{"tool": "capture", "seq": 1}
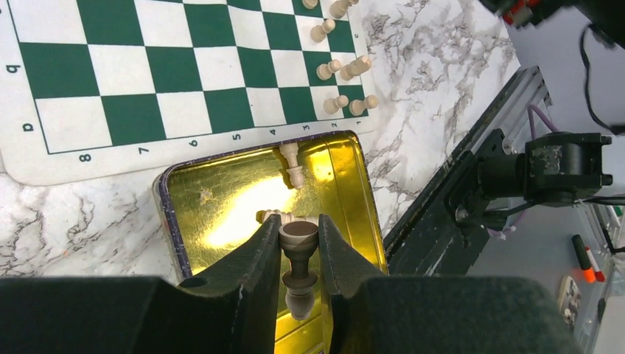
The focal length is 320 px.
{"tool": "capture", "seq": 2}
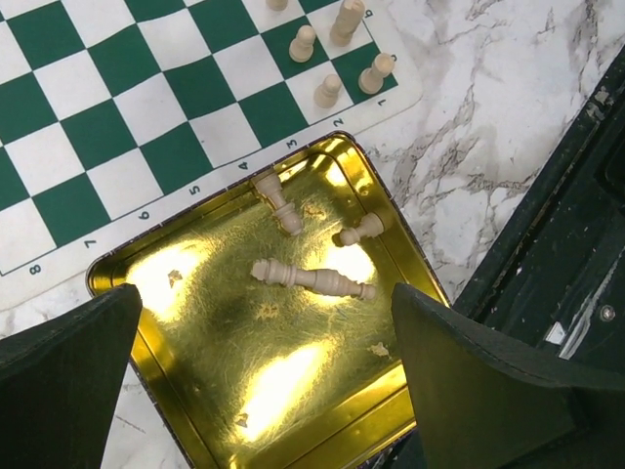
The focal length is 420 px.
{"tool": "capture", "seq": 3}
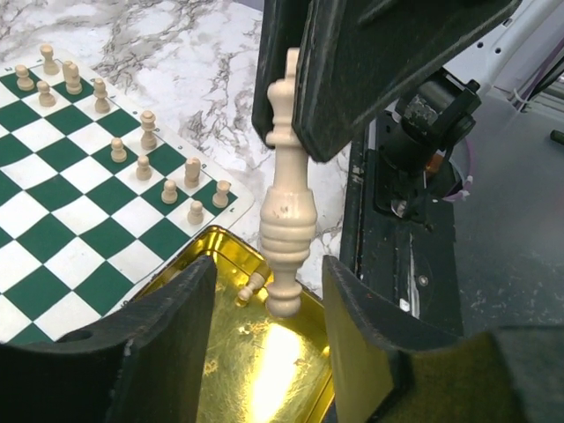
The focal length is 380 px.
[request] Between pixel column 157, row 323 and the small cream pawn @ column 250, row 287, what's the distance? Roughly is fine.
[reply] 11 inches
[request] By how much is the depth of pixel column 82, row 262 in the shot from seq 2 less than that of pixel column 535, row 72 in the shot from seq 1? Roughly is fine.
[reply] 15 inches
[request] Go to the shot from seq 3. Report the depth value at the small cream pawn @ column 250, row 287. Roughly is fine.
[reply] 14 inches
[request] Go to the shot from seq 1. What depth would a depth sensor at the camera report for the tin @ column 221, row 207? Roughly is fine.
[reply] 11 inches
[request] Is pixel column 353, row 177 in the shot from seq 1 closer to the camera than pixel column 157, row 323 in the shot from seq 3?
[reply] No
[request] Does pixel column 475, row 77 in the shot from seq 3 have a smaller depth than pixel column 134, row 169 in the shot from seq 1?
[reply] No
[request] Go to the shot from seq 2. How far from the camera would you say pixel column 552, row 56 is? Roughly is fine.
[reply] 14 inches
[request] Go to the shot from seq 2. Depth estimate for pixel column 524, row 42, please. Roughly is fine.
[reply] 13 inches
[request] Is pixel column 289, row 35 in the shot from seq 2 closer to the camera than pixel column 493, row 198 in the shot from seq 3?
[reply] Yes
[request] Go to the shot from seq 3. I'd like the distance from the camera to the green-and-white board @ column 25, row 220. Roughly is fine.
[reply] 14 inches
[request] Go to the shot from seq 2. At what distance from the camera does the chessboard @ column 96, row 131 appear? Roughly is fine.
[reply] 10 inches
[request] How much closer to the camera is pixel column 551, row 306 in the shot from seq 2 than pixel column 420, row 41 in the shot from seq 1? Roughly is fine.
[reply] 5 inches
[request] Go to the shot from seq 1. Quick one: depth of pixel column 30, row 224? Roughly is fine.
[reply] 8 inches
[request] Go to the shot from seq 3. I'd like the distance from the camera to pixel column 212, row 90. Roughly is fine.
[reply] 21 inches
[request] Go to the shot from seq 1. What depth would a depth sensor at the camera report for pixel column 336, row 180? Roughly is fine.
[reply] 13 inches
